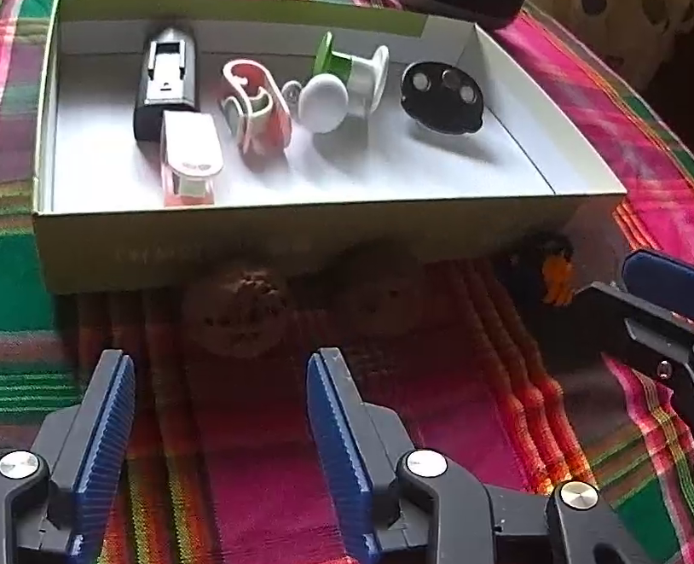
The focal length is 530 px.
Query: What depth does the camera see the spot at pixel (333, 227) at? Answer in a sentence.
Result: I'd say 15.7 cm.
Query: Distance of the spot at pixel (391, 84) relative to the spot at pixel (251, 99)? Tell me briefly.
Result: Straight line: 10.1 cm.
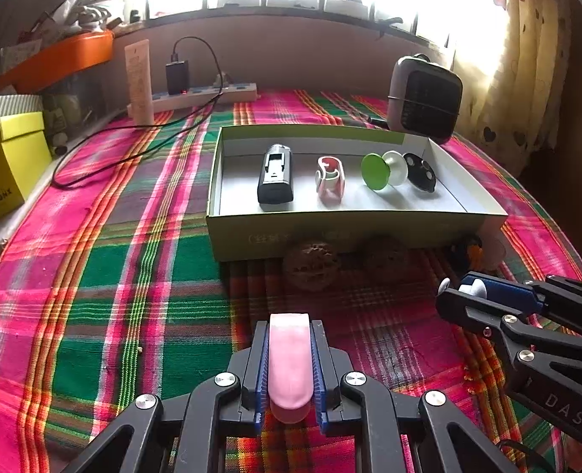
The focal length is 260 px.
Query: What depth does the camera see the spot at pixel (179, 257) at? Answer in a sentence.
Result: I'd say 15.8 cm.
Query: Distance of the spot at pixel (413, 345) relative to the spot at pixel (179, 257)? Tell me briefly.
Result: Straight line: 15.1 cm.
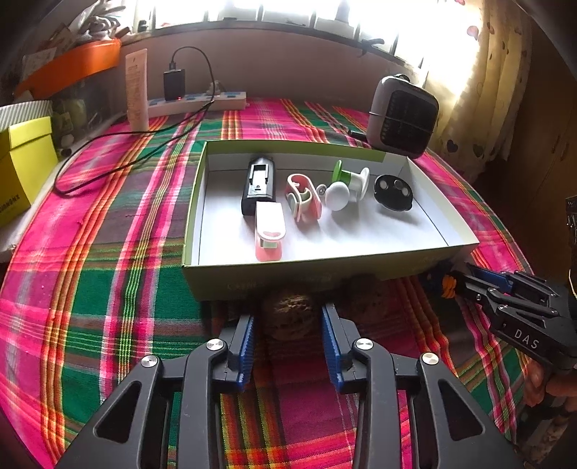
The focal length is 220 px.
Query: What depth does the camera see the spot at pixel (174, 342) at? Answer in a sentence.
Result: I'd say 10.5 cm.
Query: Distance of the spot at pixel (153, 323) relative to the spot at pixel (123, 219)? Tell me briefly.
Result: Straight line: 10.5 cm.
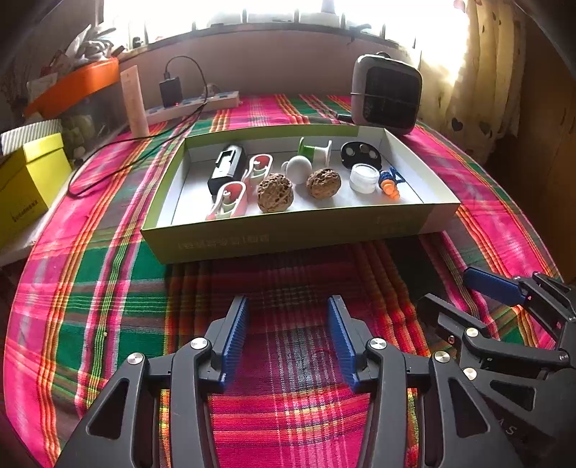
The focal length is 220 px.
Query: What depth does the camera see the spot at pixel (142, 325) at? Answer in a sentence.
Result: I'd say 11.3 cm.
Query: Distance of the spot at pixel (211, 318) relative to the spot at pixel (429, 215)? Tell me briefly.
Result: Straight line: 16.9 cm.
